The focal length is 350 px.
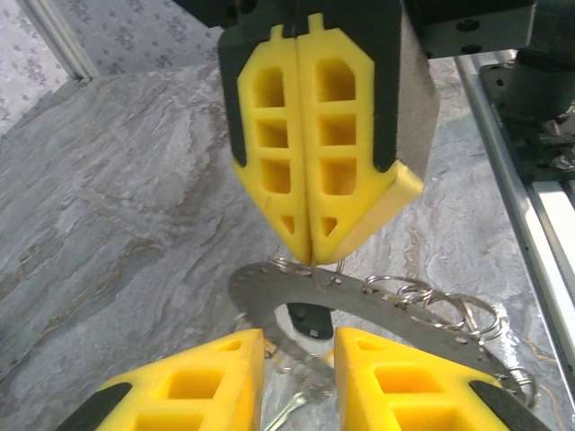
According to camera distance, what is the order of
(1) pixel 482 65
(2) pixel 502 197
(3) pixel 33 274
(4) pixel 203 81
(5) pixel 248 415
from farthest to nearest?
(4) pixel 203 81, (1) pixel 482 65, (3) pixel 33 274, (2) pixel 502 197, (5) pixel 248 415

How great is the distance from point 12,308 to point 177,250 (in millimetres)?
172

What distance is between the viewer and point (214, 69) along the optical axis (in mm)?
599

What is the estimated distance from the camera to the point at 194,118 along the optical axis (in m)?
0.507

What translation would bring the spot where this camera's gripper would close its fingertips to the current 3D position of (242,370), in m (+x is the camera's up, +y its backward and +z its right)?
(0.005, 0.024, -0.011)

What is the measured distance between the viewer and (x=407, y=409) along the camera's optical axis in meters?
0.058

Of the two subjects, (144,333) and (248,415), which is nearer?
(248,415)

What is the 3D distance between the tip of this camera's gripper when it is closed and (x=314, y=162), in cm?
4.9

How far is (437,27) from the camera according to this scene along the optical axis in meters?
0.108

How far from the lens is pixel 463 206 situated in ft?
1.053

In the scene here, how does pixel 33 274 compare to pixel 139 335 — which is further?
pixel 33 274

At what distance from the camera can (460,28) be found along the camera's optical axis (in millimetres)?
107

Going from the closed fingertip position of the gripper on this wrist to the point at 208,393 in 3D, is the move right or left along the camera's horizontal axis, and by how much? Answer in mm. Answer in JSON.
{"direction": "left", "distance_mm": 18}

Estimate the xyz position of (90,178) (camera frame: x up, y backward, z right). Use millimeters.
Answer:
(50, -462, -266)

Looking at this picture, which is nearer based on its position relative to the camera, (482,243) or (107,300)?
(482,243)

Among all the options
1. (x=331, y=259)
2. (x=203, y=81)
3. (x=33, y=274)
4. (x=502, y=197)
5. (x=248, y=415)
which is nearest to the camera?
(x=248, y=415)

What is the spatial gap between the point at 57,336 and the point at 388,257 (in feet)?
0.993

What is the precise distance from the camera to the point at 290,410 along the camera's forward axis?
0.239 m

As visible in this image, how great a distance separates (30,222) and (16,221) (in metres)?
0.023

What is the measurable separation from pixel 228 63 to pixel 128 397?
84mm

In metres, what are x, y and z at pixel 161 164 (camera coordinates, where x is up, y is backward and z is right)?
(0.066, -0.450, -0.167)

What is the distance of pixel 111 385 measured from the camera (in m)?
0.064

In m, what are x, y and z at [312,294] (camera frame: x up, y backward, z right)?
(-0.028, -0.127, 0.007)

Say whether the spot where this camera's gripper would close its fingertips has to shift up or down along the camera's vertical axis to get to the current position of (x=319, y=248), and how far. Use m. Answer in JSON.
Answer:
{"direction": "up", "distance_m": 0.026}

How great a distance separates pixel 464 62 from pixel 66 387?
57.3cm

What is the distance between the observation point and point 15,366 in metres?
0.301
